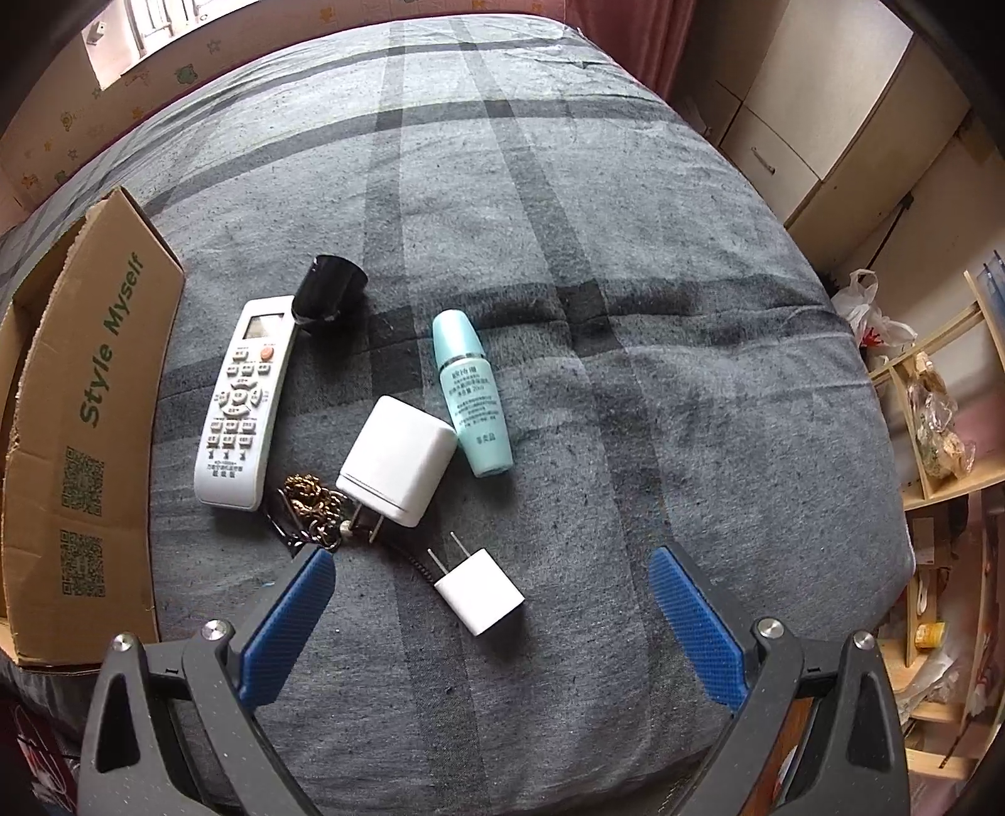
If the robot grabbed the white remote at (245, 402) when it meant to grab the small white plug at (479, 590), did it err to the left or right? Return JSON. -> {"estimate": "left"}
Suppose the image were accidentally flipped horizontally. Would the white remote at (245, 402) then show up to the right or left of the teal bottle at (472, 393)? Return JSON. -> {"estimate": "right"}
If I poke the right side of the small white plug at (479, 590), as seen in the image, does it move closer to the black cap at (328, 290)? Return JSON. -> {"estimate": "yes"}
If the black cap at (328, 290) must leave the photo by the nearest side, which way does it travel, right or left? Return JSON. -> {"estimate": "left"}
